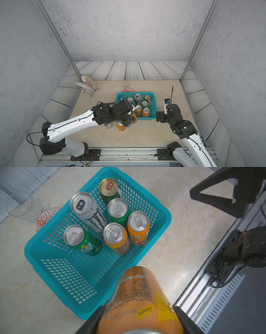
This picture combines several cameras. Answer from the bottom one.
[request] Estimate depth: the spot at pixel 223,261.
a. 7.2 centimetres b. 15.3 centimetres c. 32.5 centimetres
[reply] c
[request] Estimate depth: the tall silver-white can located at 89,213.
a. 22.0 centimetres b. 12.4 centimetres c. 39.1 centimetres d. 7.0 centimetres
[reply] a
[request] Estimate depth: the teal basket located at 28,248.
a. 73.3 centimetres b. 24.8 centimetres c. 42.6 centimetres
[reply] b
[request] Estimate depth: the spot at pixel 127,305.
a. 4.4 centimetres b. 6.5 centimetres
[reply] b
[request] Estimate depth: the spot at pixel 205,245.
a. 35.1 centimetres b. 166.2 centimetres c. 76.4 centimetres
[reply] a
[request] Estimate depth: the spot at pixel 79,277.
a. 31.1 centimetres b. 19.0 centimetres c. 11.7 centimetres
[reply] a
